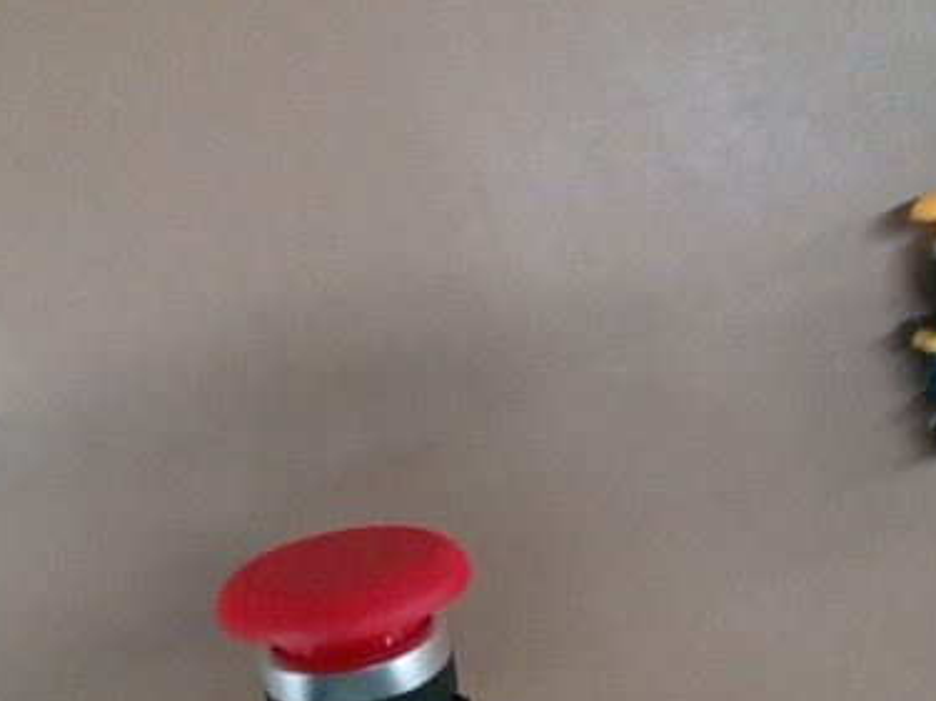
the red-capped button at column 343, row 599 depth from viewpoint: 0.136m
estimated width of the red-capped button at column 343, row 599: 0.037m
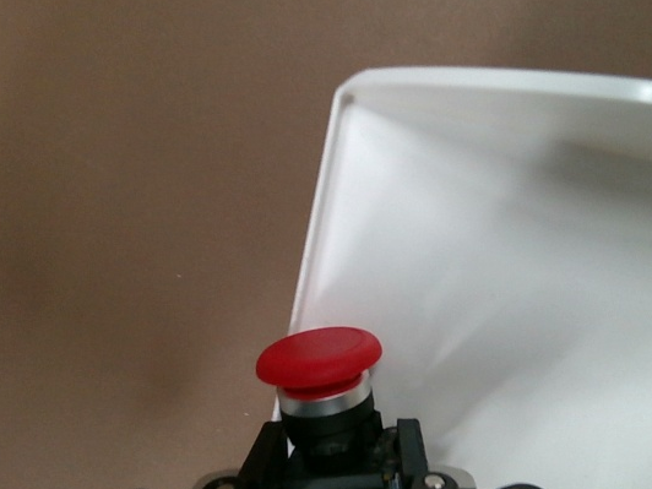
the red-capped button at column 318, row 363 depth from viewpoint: 0.137m
